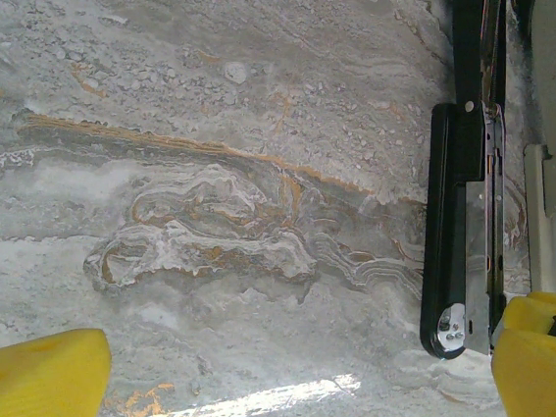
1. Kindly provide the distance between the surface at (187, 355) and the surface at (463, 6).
23.9 centimetres
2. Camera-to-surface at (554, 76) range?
23.9 centimetres
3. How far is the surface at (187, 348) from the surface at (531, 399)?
13.8 centimetres
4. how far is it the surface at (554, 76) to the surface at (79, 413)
30.0 centimetres
